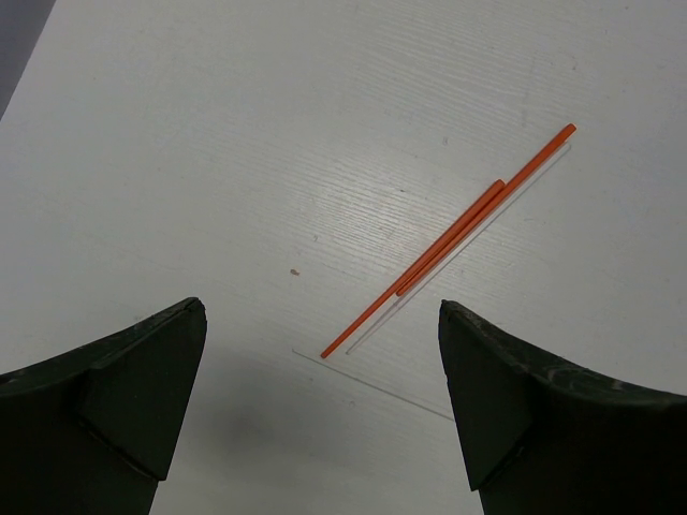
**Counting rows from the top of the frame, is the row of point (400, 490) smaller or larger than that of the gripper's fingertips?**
larger

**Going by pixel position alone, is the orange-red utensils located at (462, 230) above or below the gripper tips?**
above

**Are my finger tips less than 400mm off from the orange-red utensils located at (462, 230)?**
yes

